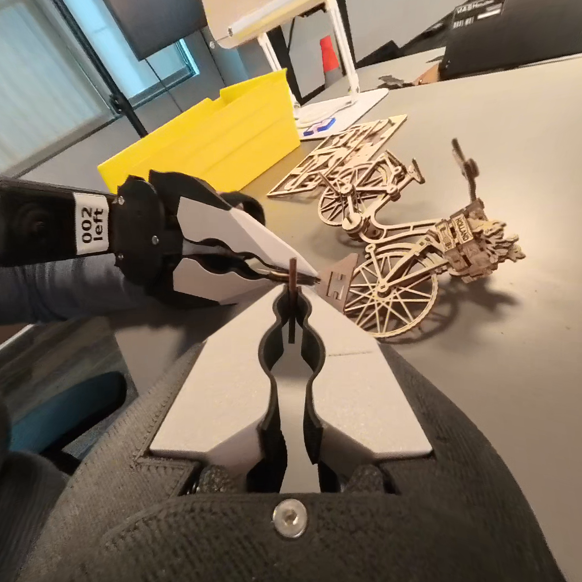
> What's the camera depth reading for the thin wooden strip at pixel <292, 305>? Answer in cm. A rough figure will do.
13 cm
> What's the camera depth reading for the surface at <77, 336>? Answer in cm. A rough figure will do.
183 cm
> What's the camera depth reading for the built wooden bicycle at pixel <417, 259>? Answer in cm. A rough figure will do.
20 cm
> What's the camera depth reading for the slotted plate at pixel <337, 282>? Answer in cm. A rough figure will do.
17 cm
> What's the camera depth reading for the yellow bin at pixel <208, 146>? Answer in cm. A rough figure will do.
42 cm
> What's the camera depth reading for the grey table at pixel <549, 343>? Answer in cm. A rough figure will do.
15 cm
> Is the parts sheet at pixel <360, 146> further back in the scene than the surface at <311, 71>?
no
